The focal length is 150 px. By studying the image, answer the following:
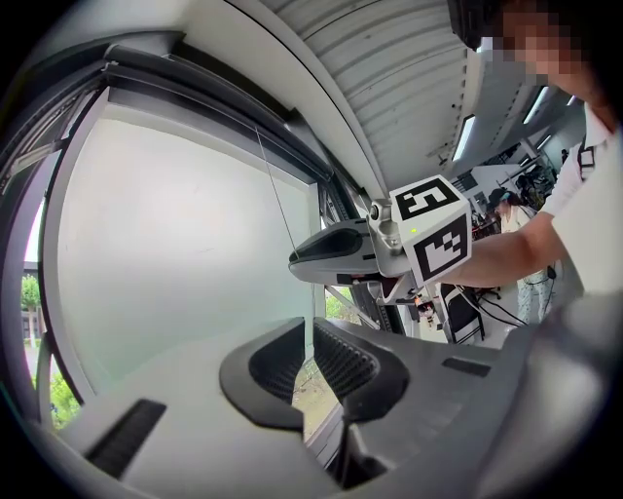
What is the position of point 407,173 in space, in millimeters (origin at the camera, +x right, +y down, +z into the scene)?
(2087, -1594, 2631)

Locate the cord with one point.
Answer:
[278,206]

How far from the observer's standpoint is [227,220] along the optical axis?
355 mm

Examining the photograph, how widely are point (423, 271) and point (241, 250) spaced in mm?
400

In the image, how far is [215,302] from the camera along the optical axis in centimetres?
31.1

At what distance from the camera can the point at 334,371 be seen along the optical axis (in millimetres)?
78

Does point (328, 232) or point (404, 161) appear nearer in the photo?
point (328, 232)

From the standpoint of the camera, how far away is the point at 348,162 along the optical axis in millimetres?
1619

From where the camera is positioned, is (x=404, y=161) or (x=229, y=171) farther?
(x=404, y=161)

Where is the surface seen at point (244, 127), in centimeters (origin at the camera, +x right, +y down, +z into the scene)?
(-17.0, -31.5, 30.1)

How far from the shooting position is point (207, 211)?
0.31m

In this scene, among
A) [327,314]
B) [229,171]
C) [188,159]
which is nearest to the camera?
[188,159]

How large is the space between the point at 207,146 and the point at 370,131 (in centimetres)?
203.6

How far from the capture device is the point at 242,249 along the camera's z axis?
389 millimetres

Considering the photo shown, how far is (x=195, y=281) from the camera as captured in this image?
28.0cm

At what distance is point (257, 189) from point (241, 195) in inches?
2.51

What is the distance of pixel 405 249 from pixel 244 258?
0.39 metres

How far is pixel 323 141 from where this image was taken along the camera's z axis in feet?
4.10
